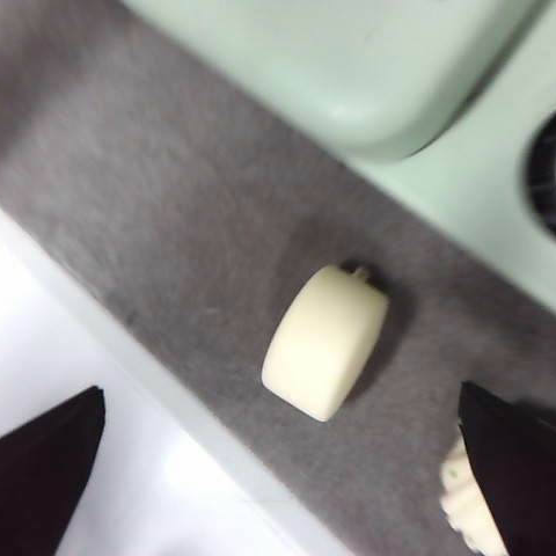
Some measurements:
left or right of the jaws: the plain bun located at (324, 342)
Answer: Right.
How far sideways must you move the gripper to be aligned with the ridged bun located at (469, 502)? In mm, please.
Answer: Right 75 millimetres.
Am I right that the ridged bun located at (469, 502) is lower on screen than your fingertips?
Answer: Yes.
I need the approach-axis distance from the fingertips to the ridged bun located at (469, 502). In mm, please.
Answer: About 61 millimetres.
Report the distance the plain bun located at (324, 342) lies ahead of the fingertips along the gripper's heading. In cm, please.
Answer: About 8.5 centimetres.
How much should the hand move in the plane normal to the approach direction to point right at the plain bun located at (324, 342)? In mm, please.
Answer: Right 17 millimetres and down 30 millimetres.
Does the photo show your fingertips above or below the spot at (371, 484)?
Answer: Above.
